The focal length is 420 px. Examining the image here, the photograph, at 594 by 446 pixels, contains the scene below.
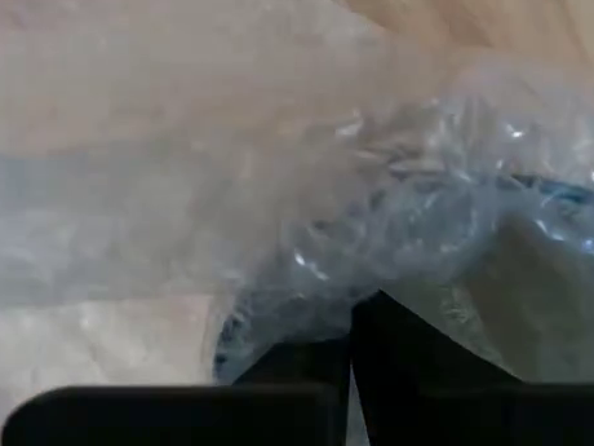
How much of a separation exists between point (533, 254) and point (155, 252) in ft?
0.54

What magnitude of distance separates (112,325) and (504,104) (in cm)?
19.6

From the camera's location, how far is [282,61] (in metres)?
0.15

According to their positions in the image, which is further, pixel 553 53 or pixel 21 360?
pixel 21 360

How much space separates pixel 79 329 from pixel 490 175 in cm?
19.7

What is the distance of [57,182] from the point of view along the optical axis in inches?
7.05

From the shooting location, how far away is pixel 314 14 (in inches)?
5.78

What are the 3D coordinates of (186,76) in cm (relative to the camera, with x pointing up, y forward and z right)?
(5.4, 15.8, -4.1)

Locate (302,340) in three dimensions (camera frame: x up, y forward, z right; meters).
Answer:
(-0.019, 0.069, 0.001)

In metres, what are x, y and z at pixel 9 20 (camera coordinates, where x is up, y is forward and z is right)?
(0.074, 0.157, -0.105)

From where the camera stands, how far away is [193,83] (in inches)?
6.26

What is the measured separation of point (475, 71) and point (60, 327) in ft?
0.71

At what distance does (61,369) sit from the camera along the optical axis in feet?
0.71

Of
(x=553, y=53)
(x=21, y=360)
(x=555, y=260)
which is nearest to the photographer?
(x=553, y=53)

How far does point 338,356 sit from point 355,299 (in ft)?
0.08

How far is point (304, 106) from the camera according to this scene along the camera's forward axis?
159mm

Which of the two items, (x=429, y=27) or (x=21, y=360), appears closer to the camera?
(x=429, y=27)

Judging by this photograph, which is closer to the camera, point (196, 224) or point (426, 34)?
point (426, 34)

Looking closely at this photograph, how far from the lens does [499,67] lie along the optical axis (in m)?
0.15

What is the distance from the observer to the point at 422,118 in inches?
6.15

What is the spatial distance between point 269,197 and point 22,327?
141 millimetres

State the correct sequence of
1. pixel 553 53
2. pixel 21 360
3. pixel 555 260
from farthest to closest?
pixel 21 360
pixel 555 260
pixel 553 53

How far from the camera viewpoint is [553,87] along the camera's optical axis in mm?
148
